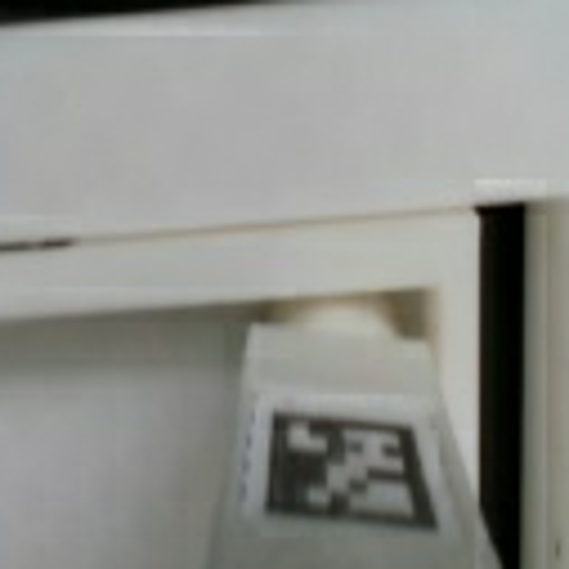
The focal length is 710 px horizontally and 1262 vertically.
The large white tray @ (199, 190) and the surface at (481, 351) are 6.4 cm apart.
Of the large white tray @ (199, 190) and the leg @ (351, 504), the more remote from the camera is the large white tray.
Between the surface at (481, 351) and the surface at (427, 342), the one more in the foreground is the surface at (427, 342).
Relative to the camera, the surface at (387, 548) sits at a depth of 7.5 cm.
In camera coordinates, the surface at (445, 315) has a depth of 11.6 cm.
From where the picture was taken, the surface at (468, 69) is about 11.0 cm away.
